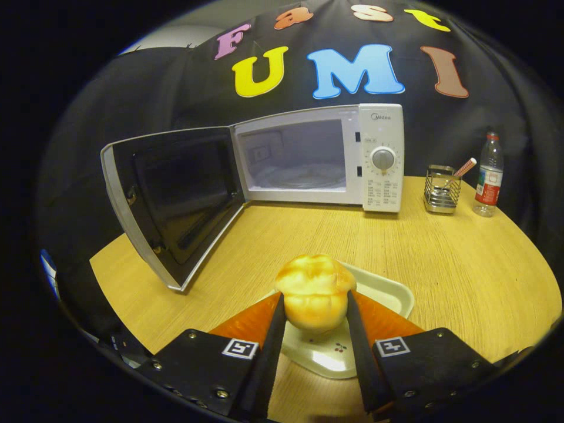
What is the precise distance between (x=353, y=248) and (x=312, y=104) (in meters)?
0.633

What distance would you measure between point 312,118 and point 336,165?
0.135 metres

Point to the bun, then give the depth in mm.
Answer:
(315,291), 123 mm

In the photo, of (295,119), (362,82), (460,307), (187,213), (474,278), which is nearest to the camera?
(460,307)

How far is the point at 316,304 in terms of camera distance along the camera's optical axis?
113 mm

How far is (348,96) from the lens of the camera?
21.29 inches

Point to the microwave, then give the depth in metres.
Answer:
(318, 156), 0.419 metres

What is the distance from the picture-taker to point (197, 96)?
816 mm

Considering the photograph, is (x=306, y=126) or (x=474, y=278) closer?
(x=474, y=278)

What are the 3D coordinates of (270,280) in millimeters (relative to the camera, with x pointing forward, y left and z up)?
(256, 19, -111)

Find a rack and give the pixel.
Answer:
(441, 190)

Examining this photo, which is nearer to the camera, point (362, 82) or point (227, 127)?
point (227, 127)

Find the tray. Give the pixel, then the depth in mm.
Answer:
[388, 291], 185 mm

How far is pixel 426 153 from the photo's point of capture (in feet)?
1.688

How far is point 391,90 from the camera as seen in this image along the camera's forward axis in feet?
1.486

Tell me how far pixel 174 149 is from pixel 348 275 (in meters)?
0.290

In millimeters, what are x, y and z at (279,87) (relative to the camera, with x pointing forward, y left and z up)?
(637, 41, 585)

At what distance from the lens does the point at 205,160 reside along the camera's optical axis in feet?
1.109

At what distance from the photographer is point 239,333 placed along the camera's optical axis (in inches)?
3.17

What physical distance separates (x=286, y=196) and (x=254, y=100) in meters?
0.588

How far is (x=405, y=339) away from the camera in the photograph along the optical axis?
0.172 ft
